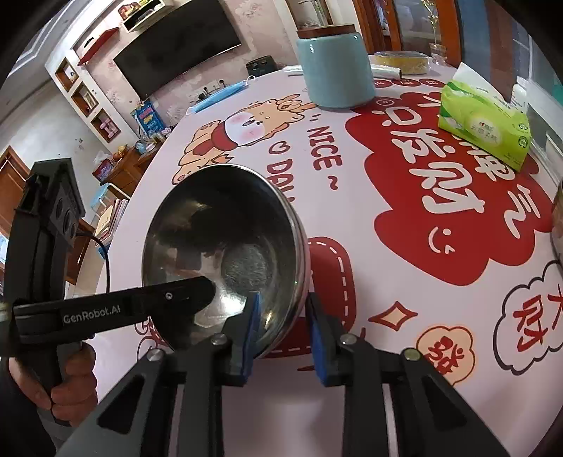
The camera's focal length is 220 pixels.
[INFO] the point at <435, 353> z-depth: 10.5 cm
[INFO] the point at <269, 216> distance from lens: 14.0 cm
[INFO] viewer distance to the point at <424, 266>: 13.8 cm
